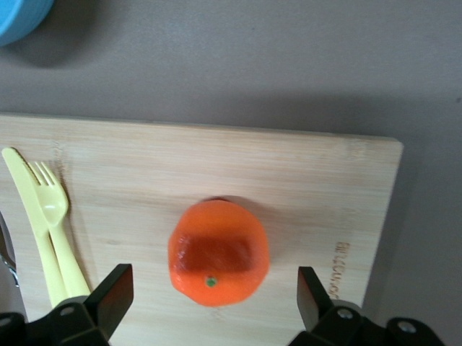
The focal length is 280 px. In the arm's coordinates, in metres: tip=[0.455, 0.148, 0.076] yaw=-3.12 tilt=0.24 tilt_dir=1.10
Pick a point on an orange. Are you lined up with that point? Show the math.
Orange: at (219, 255)
Spot straight below the gripper: (220, 262)
Error right in the picture: about -0.001 m
Error up in the picture: about 0.004 m
Picture right, in the arm's axes = (cos(yaw), sin(yaw)) = (cos(-3.12), sin(-3.12)) = (-1.000, -0.022)
Picture up, in the arm's axes = (-sin(yaw), cos(yaw)) = (0.022, -1.000)
Move = error right * picture right + error up * picture up = -0.001 * (-1.000, -0.022) + 0.004 * (0.022, -1.000) = (0.001, -0.004) m
Goal = tip + move = (0.455, 0.148) + (0.001, -0.004) = (0.456, 0.144) m
Length of the move = sqrt(0.001^2 + (-0.004)^2) = 0.004 m
Lined up (within 0.02 m)? 0.004 < 0.02, so yes
